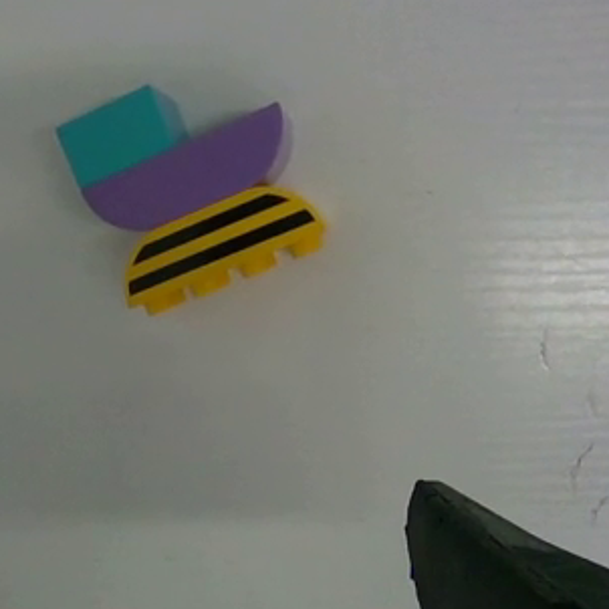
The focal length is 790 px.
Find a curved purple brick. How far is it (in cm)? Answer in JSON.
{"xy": [212, 166], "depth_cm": 22.3}
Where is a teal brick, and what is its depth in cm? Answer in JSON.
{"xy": [136, 126], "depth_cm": 22.4}
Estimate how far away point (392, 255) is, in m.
0.25
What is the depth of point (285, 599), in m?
0.28
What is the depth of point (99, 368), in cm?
27.7
